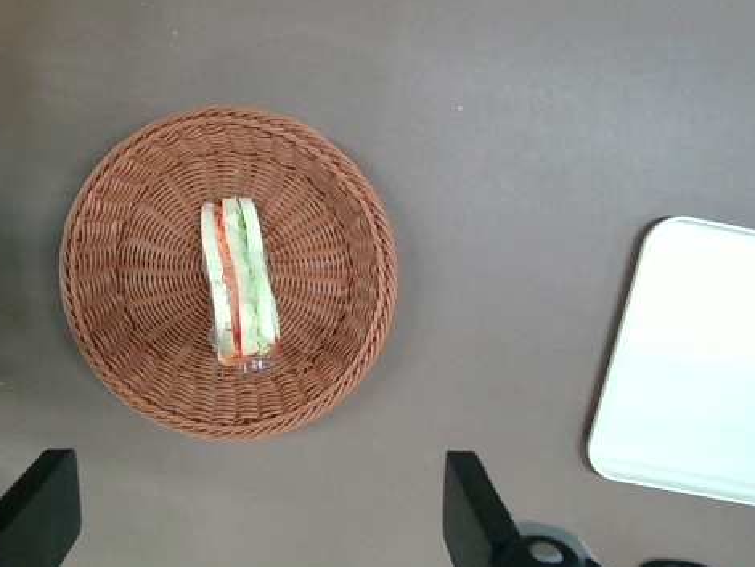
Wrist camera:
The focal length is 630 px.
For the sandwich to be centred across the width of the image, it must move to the right.
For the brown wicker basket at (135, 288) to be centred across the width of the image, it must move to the right.
